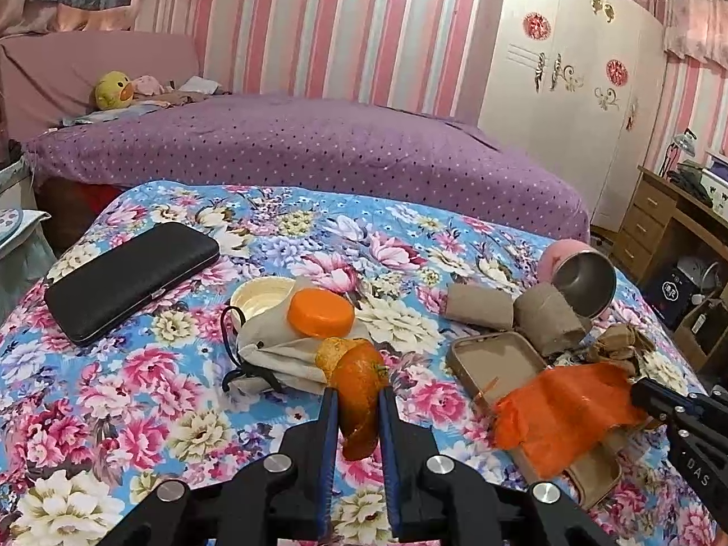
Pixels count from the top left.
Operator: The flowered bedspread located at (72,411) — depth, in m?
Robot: About 0.146 m.
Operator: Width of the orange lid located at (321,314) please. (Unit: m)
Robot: About 0.038 m.
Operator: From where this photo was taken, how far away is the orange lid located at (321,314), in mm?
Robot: About 200 mm.
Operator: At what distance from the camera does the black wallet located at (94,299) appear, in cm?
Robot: About 20.4 cm.
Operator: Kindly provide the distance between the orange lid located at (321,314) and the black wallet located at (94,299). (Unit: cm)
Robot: About 17.6 cm.
